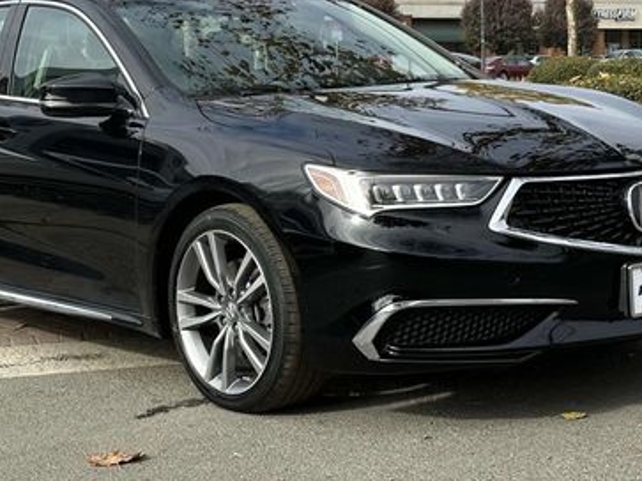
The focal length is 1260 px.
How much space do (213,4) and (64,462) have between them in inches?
90.0

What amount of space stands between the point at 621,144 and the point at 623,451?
1.10 m

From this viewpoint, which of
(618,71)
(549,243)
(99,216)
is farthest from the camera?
(618,71)

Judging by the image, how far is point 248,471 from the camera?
4.11 m

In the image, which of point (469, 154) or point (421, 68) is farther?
point (421, 68)

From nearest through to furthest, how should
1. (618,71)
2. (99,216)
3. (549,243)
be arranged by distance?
(549,243) < (99,216) < (618,71)

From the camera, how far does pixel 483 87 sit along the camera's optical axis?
5.37m

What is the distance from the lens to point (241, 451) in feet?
14.1

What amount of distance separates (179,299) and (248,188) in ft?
2.05

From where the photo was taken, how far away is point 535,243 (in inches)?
165

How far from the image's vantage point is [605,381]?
5.02 meters

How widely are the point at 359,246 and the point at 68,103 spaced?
1.52 meters

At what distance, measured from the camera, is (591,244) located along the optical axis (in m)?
4.26

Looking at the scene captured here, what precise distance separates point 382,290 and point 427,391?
906mm

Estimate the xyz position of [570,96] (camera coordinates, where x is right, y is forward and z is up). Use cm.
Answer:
(104, 524, 60)

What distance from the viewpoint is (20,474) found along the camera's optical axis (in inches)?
165

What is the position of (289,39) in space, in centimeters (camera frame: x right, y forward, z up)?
(-14, 548, 88)

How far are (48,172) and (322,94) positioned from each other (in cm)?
123

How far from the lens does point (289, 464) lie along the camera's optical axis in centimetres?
416

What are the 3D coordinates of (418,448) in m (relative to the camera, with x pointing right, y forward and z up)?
(0.33, 4.30, -0.70)

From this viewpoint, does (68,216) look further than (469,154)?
Yes

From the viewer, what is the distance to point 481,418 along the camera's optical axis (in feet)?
15.1
